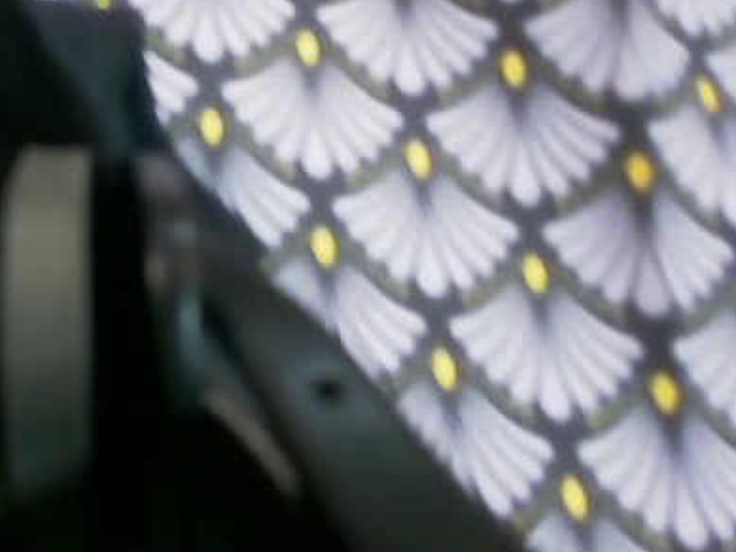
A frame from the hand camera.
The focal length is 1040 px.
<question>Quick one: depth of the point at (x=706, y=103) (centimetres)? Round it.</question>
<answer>Maybe 22 cm.</answer>
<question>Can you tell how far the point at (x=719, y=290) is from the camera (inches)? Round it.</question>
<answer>Roughly 8 in from the viewpoint.</answer>
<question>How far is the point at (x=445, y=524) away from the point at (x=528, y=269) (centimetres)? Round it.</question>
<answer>~12 cm</answer>
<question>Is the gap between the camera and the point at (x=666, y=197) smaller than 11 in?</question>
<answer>yes</answer>
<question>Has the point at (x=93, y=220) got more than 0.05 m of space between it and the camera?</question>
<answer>yes</answer>
